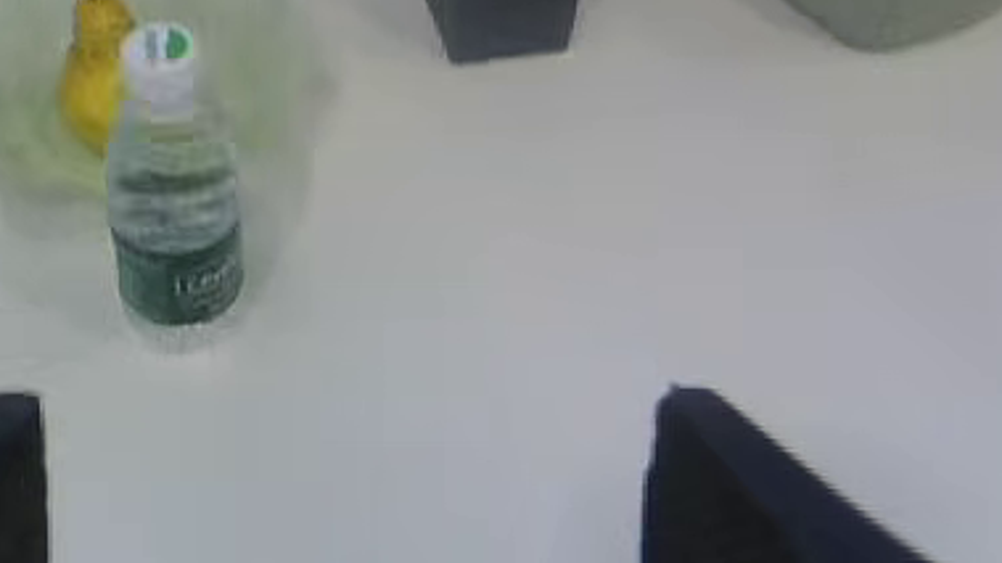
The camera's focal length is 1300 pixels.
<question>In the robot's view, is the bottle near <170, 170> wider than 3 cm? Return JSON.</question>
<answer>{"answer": true}</answer>
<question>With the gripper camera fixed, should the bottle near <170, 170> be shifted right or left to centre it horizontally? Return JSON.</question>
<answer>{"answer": "right"}</answer>
